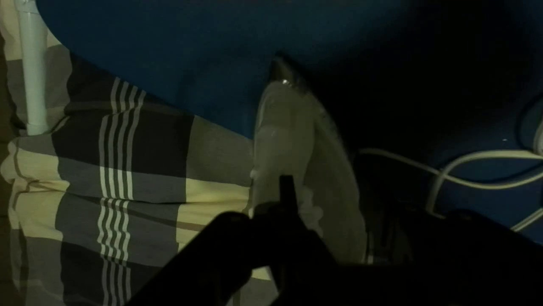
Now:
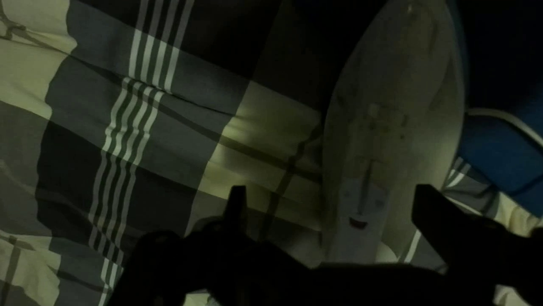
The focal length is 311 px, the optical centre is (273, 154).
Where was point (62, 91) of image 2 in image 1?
[66, 218]
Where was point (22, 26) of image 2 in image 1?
[36, 180]
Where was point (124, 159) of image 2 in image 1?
[117, 257]
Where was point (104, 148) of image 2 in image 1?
[102, 252]
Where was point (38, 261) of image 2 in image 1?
out of view
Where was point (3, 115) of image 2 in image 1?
[32, 245]
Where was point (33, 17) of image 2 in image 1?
[39, 174]
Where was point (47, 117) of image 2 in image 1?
[60, 239]
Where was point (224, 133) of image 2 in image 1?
[178, 219]
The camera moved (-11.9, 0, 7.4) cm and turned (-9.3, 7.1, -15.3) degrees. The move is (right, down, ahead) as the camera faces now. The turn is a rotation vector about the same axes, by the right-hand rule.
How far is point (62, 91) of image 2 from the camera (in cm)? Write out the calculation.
Match in image 1: (66, 218)
Lens distortion: small
With the camera's turn undone = (66, 218) rotated by (9.3, -7.1, 15.3) degrees = (3, 104)
Disparity in x = 3 - 62 = -59 px
Pixels from centre = 3 - 273 = -270 px
Depth = (focal length × move right - pixels from centre × move ahead) / disparity = (311 × (-11.9) - (-270) × 7.4) / (-59) = (-3700.9 - (-1998)) / (-59) = -1702.9 / (-59) = 28.9 cm
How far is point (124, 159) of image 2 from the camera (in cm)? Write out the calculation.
Match in image 1: (117, 257)
Lens distortion: small
With the camera's turn undone = (117, 257) rotated by (9.3, -7.1, 15.3) degrees = (55, 158)
Disparity in x = 55 - 124 = -69 px
Pixels from centre = 55 - 273 = -218 px
Depth = (focal length × move right - pixels from centre × move ahead) / disparity = (311 × (-11.9) - (-218) × 7.4) / (-69) = (-3700.9 - (-1613.2)) / (-69) = -2087.7 / (-69) = 30.3 cm
